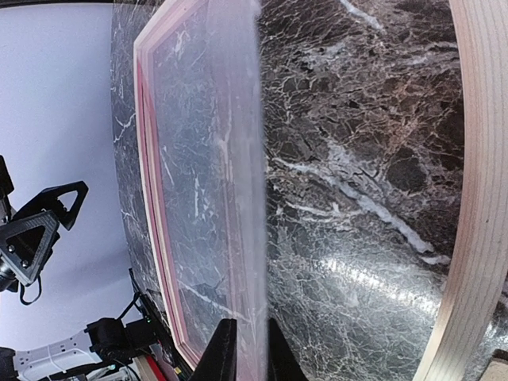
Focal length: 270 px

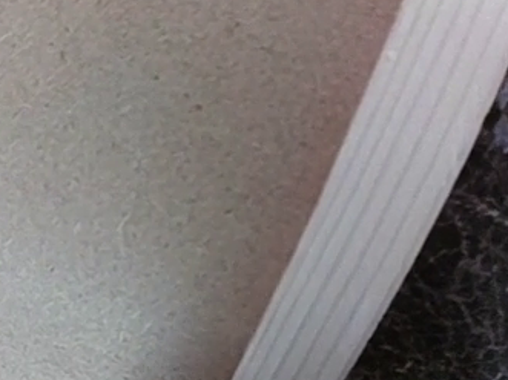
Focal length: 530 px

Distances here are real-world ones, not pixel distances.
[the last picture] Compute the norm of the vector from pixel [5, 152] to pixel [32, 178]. Approximately 0.8cm.
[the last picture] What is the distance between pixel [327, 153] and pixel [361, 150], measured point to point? Around 0.8cm.
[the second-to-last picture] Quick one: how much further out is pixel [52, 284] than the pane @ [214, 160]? 35.4cm more distance.
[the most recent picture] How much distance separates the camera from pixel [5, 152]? The camera is 8.9cm from pixel [5, 152].
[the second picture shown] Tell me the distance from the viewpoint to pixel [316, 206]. That's 7.7cm.
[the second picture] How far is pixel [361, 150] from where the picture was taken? Depth: 7.4cm.
